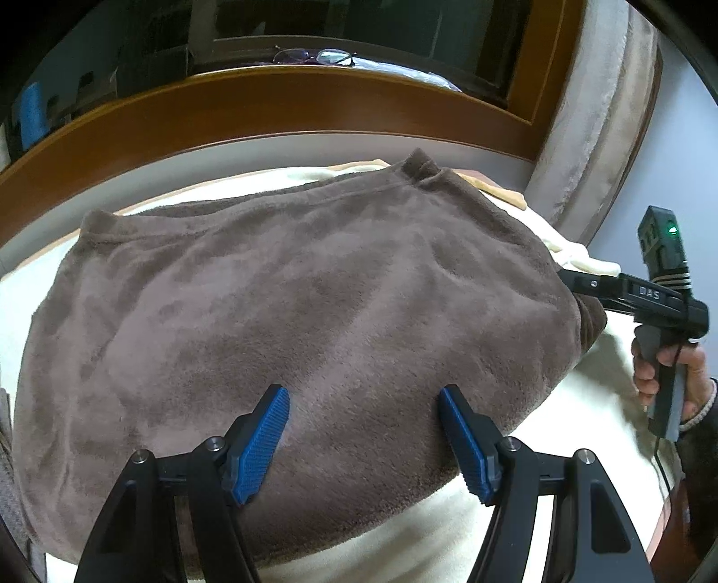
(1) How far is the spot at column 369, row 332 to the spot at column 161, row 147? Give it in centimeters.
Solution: Roughly 36.6cm.
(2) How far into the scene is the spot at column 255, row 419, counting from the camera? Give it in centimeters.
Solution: Close to 8.5cm.
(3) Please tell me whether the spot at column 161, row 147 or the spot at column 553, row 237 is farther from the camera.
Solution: The spot at column 553, row 237 sits farther back.
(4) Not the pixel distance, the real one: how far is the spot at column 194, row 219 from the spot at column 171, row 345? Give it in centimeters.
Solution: I'd say 13.4cm.
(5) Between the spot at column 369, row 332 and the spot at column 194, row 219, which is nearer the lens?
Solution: That would be the spot at column 369, row 332.
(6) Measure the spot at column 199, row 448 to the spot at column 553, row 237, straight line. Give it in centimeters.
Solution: roughly 51.5cm
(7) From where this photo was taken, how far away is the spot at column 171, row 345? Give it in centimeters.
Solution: Roughly 11.8cm.
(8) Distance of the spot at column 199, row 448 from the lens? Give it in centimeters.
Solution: 6.7cm or so.
